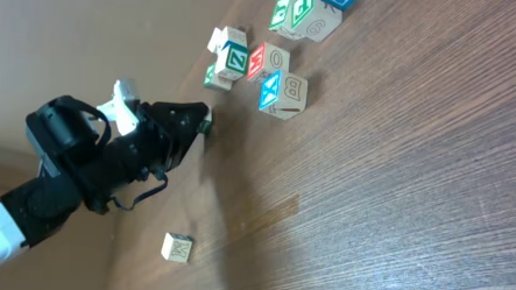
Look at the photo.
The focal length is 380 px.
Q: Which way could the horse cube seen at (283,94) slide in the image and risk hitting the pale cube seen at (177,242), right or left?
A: Left.
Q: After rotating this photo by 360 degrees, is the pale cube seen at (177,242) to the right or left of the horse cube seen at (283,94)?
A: Left.
